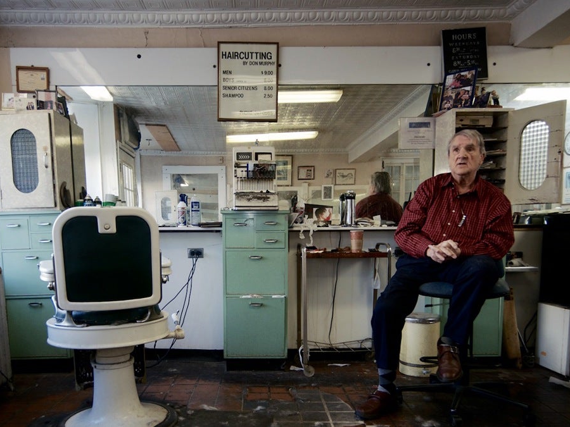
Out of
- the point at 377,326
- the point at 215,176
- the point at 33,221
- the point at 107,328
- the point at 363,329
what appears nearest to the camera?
the point at 107,328

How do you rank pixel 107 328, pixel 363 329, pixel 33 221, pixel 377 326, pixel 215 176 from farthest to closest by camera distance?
pixel 215 176
pixel 363 329
pixel 33 221
pixel 377 326
pixel 107 328

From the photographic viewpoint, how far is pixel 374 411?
175 cm

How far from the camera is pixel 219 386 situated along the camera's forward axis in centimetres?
213

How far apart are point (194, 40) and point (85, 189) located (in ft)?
5.13

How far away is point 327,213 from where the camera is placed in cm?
277

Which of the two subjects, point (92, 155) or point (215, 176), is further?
point (215, 176)

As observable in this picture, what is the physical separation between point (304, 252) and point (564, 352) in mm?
2046

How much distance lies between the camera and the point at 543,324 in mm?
2499

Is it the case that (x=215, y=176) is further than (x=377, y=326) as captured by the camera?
Yes

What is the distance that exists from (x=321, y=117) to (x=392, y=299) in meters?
1.94

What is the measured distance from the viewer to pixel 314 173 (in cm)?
328

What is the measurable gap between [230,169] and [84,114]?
1.37 meters

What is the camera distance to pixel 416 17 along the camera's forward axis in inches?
102

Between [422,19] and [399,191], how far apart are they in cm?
149

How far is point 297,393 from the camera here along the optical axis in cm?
204

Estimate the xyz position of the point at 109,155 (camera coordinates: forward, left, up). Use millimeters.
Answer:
(2741, 1594, 523)

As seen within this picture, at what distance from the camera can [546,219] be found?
2.58 m

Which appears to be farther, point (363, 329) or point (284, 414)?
point (363, 329)

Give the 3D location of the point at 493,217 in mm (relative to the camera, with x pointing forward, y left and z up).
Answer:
(1786, -1177, -25)

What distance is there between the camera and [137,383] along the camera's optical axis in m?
2.11

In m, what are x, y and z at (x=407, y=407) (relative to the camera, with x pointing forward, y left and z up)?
(1.89, -0.74, -1.17)

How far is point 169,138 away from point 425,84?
2473mm
